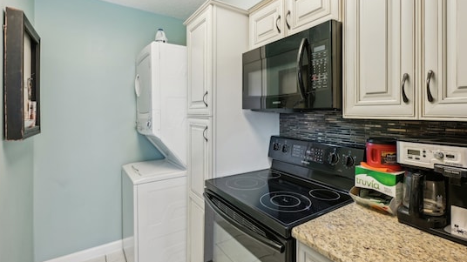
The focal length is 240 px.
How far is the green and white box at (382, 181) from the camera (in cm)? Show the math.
Edges: (354, 177), (402, 184)
Actual size ≈ 21.7 cm
Apparent size = √((402 - 354)² + (184 - 177)²) = 49 px
Depth = focal length × actual size / apparent size = 240 × 21.7 / 49 = 106.3 cm
